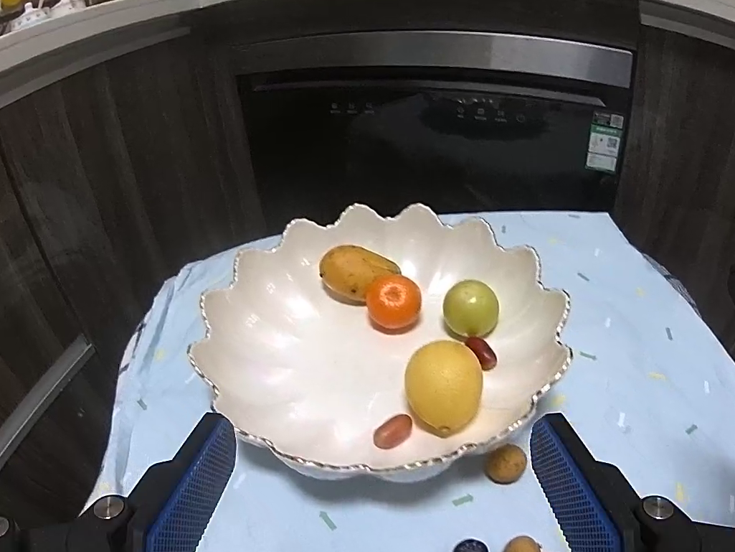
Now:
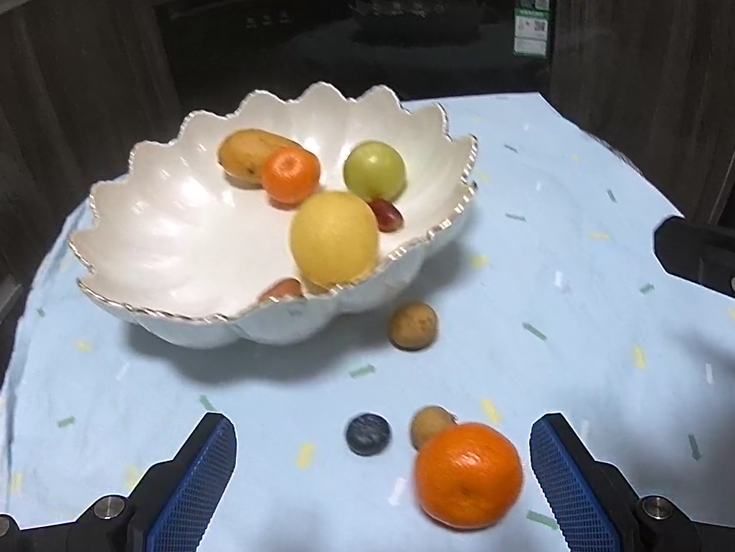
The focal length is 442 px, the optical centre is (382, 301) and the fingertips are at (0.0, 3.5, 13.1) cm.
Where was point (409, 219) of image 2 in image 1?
[502, 359]
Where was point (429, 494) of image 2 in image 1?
out of view
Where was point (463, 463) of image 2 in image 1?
out of view
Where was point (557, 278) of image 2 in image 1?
[621, 418]
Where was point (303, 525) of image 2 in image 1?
out of view
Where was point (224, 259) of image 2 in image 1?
[333, 380]
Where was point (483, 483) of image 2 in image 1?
out of view
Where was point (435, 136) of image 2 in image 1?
[528, 280]
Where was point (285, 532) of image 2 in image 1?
out of view
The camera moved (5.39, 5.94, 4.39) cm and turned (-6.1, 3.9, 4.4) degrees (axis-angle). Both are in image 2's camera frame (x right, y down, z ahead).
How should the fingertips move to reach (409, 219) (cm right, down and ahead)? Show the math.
Match in image 1: (502, 359)
Lens distortion: small
With the camera's turn undone = (502, 359) rotated by (6.1, -3.9, -4.4) degrees = (472, 303)
Disparity in y = 303 − 219 = 84 px
Pixels from centre = 303 − 301 = 2 px
Depth = (focal length × move down − pixels from centre × move ahead) / disparity = (442 × 5.94 − 2 × 4.39) / 84 = (2625.48 − 8.78) / 84 = 2616.7 / 84 = 31.2 cm
Right of the camera = (x − centre x) × depth / focal length = (409 − 382) × 31.2 / 442 = 1.9 cm
Down from the camera = (y − centre y) × depth / focal length = (219 − 301) × 31.2 / 442 = -5.8 cm
Offset = (right, down, depth) − fingertips = (1.9, -5.8, 31.2) − (0.0, 3.5, 13.1) = (1.9, -9.3, 18.1) cm
Between the fingers? no
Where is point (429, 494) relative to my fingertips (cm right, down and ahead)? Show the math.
Match in image 1: out of view, so can't triangulate
Depth by eye ≈ 15.8 cm
Right of the camera ≈ 1.8 cm
Down from the camera ≈ 7.4 cm
Offset = (right, down, depth) − fingertips = (1.8, 7.4, 15.8) − (0.0, 3.5, 13.1) = (1.8, 3.9, 2.7) cm
Between the fingers? no
